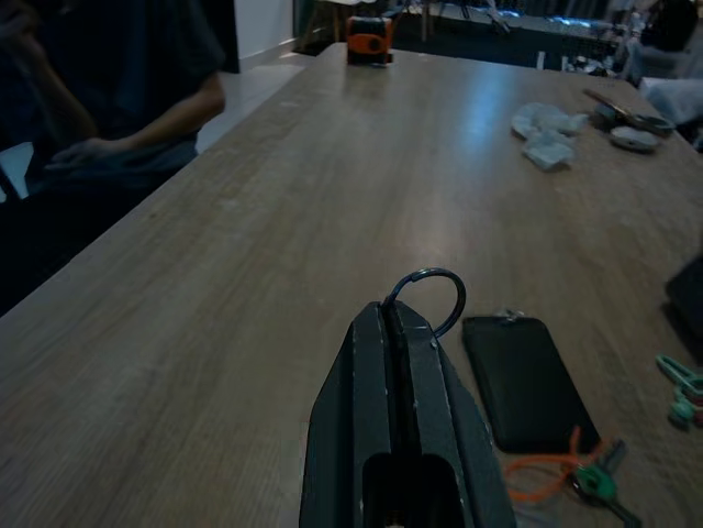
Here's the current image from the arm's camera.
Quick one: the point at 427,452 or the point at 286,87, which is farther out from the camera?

The point at 286,87.

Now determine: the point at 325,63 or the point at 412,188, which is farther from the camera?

The point at 325,63.

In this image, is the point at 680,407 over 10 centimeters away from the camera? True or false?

True.

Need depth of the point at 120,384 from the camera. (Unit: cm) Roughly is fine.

27 centimeters.

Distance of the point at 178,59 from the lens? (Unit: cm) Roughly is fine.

84 centimeters.

